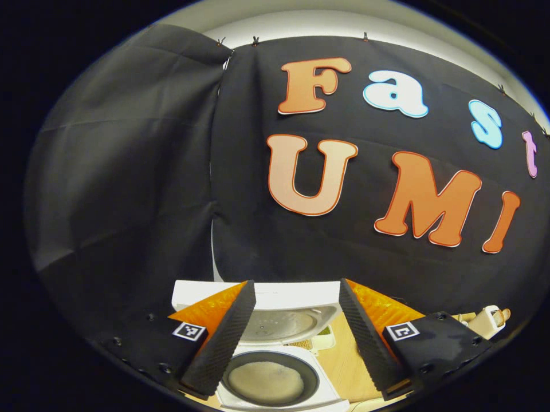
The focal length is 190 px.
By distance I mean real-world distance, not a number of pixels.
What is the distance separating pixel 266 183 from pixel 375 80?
631 mm

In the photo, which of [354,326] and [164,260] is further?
[164,260]

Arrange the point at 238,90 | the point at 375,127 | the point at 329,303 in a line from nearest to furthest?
1. the point at 329,303
2. the point at 375,127
3. the point at 238,90

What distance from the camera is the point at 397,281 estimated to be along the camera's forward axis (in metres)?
0.529

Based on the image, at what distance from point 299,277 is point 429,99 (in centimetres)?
97.3

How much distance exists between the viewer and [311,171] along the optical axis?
0.610m

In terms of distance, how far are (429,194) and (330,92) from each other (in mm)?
525

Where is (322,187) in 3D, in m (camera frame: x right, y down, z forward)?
(0.161, -0.070, 0.601)

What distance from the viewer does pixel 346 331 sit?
1.538 ft

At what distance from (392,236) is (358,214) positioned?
0.495 ft

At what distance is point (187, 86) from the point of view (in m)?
0.533

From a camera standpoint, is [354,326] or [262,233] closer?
[354,326]

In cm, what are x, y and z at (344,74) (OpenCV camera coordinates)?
(23.5, -55.6, 47.1)

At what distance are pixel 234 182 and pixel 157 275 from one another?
0.562m

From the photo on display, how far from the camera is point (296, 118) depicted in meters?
0.593

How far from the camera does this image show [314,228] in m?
0.657

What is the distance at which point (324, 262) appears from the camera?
0.665 meters

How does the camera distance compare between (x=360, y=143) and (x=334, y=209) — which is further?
(x=334, y=209)

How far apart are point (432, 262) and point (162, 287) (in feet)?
3.570

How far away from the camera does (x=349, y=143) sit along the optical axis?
522 mm

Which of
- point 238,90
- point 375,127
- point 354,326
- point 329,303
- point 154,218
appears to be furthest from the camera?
point 238,90

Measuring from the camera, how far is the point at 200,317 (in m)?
0.086

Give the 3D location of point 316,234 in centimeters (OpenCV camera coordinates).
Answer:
(15.3, 12.3, 65.9)
